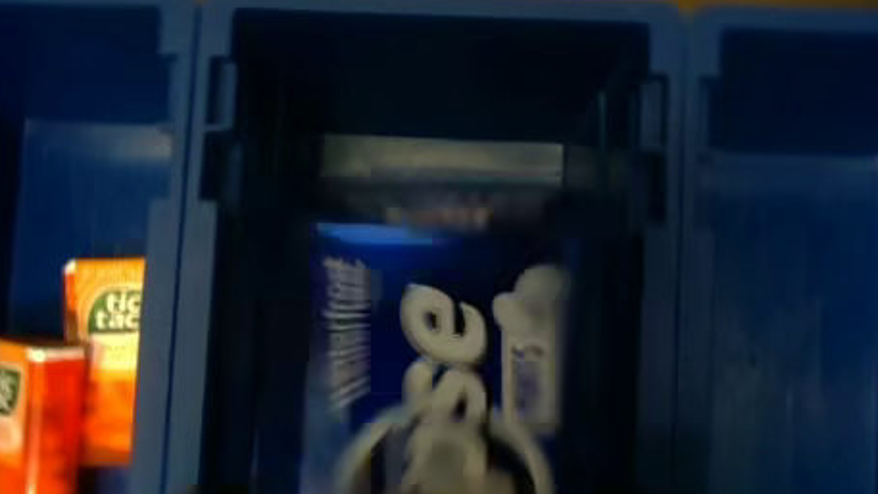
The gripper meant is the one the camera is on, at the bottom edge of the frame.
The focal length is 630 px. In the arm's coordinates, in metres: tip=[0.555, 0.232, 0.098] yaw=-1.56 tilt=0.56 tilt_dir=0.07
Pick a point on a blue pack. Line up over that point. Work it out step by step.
Blue pack: pixel (414, 443)
Spot straight below the gripper: (442, 407)
Error right in the picture ≈ -0.007 m
Error up in the picture ≈ -0.011 m
Picture right, in the arm's axes = (cos(yaw), sin(yaw)) = (cos(-1.56), sin(-1.56)) = (0.011, -1.000)
Picture up, in the arm's axes = (-sin(yaw), cos(yaw)) = (1.000, 0.011)
Move = error right * picture right + error up * picture up = -0.007 * (0.011, -1.000) + (-0.011) * (1.000, 0.011) = (-0.011, 0.007) m
Goal = tip + move = (0.555, 0.232) + (-0.011, 0.007) = (0.544, 0.239) m
Distance to move = sqrt((-0.011)^2 + 0.007^2) = 0.013 m
Lined up before the move (within 0.02 m)? 0.013 < 0.02, so yes
